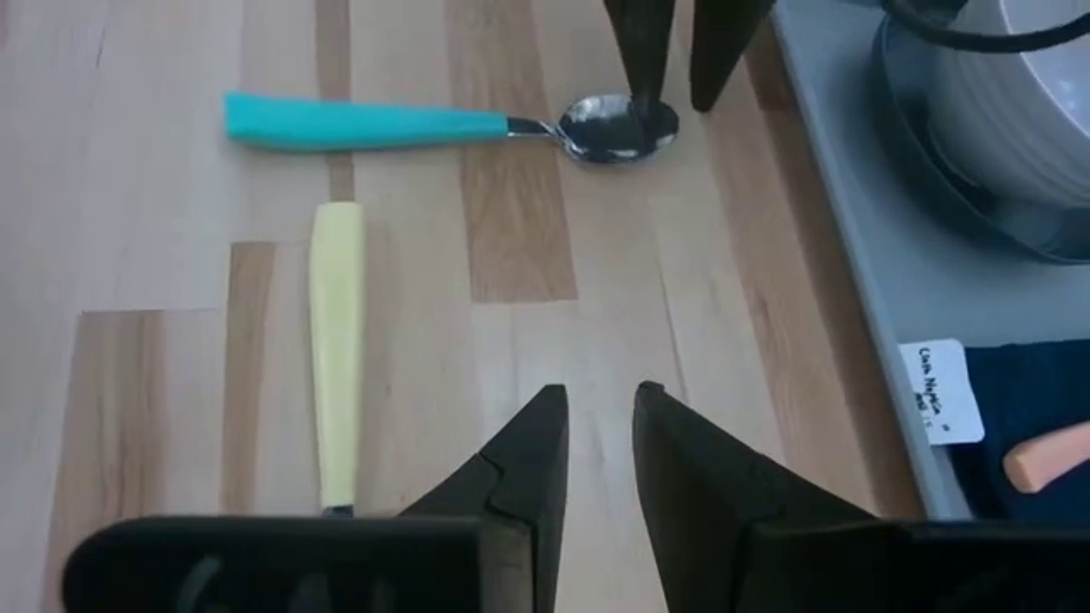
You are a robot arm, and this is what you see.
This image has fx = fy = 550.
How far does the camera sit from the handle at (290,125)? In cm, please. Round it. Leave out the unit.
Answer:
21
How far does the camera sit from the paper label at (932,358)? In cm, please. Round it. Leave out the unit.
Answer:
27
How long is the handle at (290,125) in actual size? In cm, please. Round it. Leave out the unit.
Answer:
11
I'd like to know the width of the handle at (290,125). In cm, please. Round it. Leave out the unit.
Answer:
2
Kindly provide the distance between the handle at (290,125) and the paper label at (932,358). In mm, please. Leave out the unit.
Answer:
310
